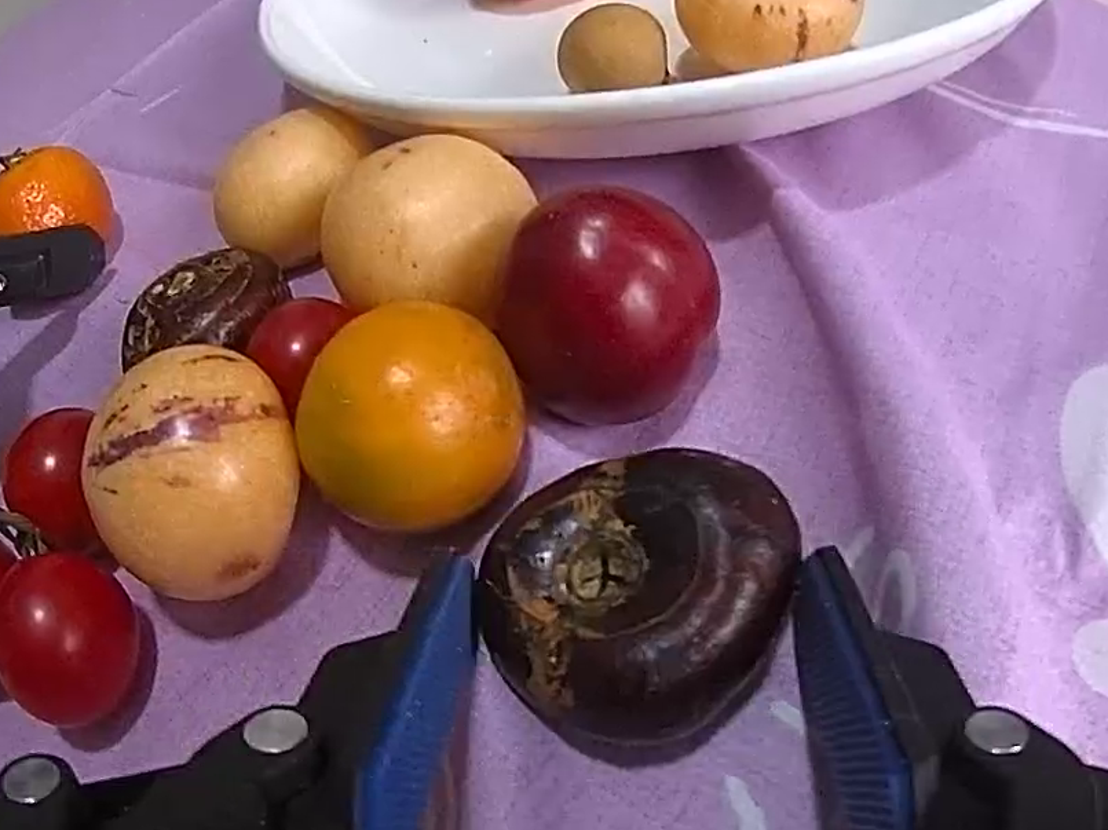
the pale round fruit @ (190, 476) camera range ... 0.12 meters
required jaw opening for the dark purple fruit @ (633, 588) ... 0.04 meters
the dark purple fruit @ (633, 588) range from camera ... 0.11 meters
estimated 3D distance, the pale round fruit @ (190, 476) to the dark purple fruit @ (633, 588) ... 0.07 meters
